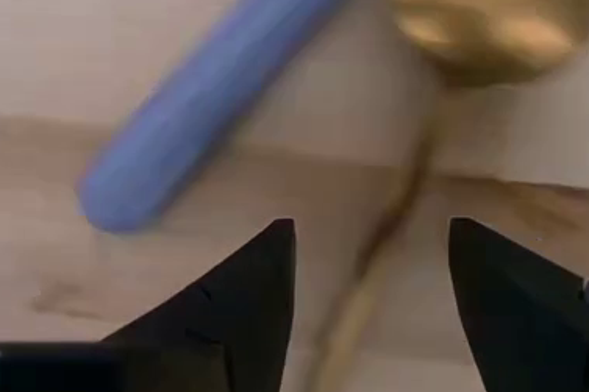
The correct sideways move for the gripper to avoid the lavender-handled spoon located at (227, 85) is to the right.
best vertical move in the frame to get closer to the lavender-handled spoon located at (227, 85): up
